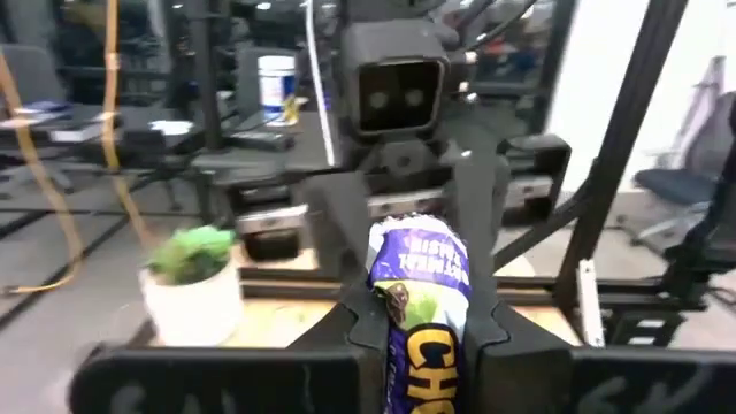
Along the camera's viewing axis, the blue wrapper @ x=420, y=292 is 0.08 metres out.
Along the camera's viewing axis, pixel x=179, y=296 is 0.54 metres out.
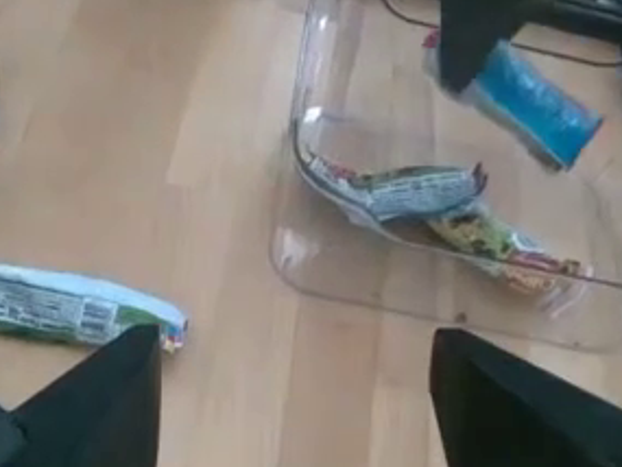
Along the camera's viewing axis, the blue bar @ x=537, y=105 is 0.39 metres out.
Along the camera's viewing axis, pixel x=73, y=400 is 0.08 metres out.
